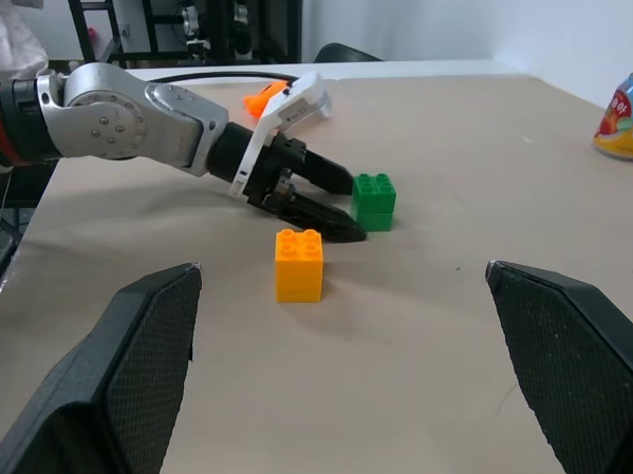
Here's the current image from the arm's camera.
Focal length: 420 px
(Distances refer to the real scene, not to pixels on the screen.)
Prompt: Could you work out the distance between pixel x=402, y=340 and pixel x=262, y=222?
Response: 0.158 m.

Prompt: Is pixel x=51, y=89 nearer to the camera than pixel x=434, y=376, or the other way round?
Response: Pixel x=434, y=376.

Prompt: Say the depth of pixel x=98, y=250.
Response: 0.314 m.

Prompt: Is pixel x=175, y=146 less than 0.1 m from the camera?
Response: No.

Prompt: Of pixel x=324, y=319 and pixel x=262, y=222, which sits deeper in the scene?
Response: Pixel x=262, y=222.

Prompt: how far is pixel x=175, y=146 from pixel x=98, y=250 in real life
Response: 0.100 m.

